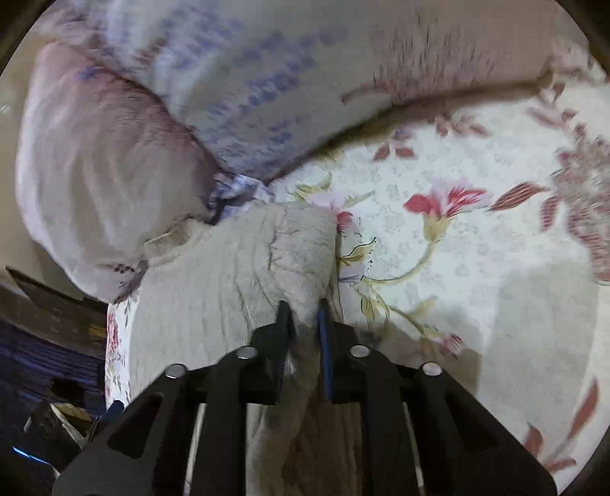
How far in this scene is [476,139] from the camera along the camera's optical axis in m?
0.11

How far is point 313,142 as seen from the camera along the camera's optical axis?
15.8cm

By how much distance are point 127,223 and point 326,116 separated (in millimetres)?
214

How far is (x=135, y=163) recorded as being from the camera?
15.8cm

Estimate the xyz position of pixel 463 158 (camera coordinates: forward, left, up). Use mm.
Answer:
(112, -97, 54)

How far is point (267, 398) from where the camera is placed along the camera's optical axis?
2.53 inches

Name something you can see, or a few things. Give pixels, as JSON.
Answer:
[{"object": "garment", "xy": [214, 290]}]

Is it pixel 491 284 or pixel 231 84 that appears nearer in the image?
pixel 491 284

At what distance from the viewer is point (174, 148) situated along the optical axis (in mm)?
173

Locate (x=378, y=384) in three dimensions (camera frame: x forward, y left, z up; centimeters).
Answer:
(6.1, -2.3, -4.2)

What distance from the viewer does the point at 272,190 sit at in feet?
0.66

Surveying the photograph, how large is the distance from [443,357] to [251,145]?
0.18m

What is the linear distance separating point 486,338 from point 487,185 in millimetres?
82

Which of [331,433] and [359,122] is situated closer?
[331,433]

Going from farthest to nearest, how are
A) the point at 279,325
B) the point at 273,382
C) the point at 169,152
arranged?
the point at 169,152 → the point at 279,325 → the point at 273,382

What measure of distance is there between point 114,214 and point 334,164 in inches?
8.58

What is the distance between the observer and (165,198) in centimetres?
19.2

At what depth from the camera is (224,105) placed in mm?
131
